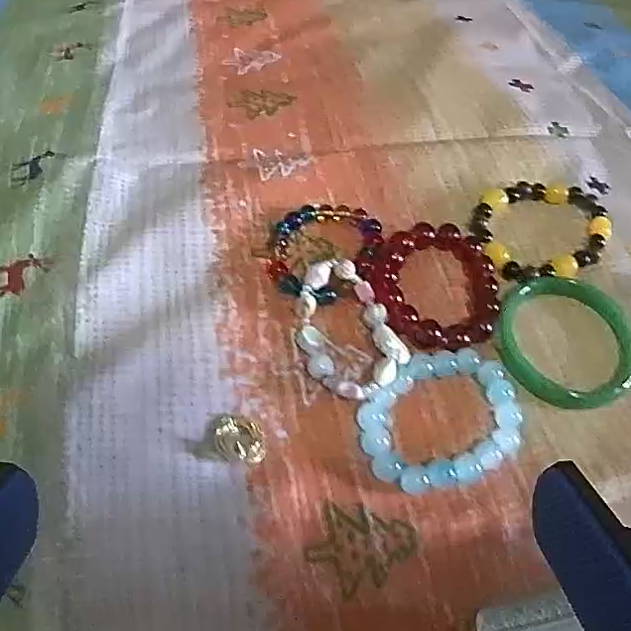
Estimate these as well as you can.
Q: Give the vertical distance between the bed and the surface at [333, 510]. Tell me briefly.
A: Its height is 0.0 cm.
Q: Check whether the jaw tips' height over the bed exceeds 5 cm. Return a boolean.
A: True.
